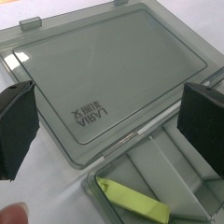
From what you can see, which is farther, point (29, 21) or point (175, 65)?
point (175, 65)

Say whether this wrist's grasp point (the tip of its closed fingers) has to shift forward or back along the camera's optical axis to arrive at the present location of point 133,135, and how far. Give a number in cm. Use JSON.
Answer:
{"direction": "forward", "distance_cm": 3.2}

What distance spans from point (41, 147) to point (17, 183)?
30mm

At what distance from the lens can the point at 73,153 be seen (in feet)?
0.516

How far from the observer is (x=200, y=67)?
0.255 m

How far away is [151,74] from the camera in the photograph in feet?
0.729

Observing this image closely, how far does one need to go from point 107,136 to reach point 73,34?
11.2 cm

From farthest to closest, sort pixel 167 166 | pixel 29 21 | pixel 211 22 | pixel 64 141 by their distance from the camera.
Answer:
pixel 211 22 > pixel 29 21 > pixel 64 141 > pixel 167 166

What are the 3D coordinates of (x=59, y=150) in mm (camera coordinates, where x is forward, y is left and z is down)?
(155, 41, 30)

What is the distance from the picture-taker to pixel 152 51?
0.237m

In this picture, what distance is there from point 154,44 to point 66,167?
174 millimetres

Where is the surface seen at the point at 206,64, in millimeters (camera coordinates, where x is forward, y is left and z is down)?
(262, -117, -60)

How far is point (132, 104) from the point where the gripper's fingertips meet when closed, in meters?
0.092

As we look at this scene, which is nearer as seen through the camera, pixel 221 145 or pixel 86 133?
pixel 221 145

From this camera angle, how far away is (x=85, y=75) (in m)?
0.191

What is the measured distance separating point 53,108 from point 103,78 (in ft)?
0.191

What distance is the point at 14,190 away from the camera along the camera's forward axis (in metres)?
0.133

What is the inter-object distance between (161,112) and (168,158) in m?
0.043

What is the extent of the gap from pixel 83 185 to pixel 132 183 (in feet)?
0.132

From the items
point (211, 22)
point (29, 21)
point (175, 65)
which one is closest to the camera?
point (29, 21)

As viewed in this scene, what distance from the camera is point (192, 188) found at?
0.183 m

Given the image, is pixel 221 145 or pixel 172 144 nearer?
pixel 221 145

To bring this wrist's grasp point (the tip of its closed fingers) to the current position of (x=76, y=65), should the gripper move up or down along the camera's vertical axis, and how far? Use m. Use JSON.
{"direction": "up", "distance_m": 0.040}

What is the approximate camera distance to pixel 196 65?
25.4 centimetres

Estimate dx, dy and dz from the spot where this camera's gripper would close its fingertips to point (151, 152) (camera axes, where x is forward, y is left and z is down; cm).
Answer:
(3.7, -3.2, 3.3)

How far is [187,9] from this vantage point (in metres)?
0.298

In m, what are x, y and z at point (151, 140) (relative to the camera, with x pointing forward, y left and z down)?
(0.139, -0.026, 0.019)
